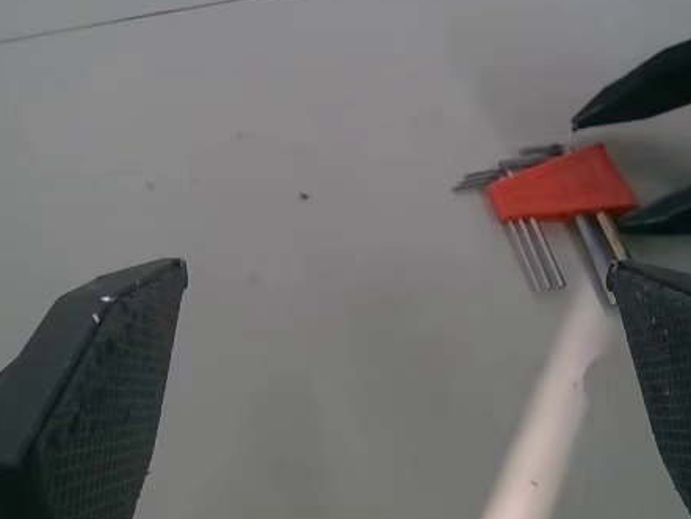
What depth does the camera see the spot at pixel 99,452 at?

6.8 cm

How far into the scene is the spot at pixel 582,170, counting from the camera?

22.5 cm

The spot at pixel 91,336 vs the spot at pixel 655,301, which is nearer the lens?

the spot at pixel 91,336

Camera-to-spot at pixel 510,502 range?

16.6 cm

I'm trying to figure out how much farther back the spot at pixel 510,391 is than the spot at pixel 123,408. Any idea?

11.1 cm

